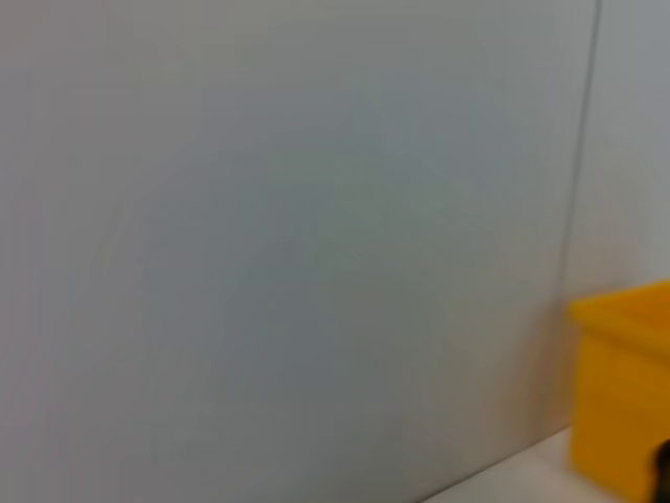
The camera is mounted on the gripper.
(1) Distance between the surface at 377,162 and the surface at 583,344 please
Solution: Approximately 20.5cm.
(2) Give me the range from the camera to the surface at 583,344.
Solution: It's roughly 42.4cm from the lens.
(3) how far away is the surface at 191,48 from the camera in this shot
Solution: Roughly 25.0cm from the viewpoint.
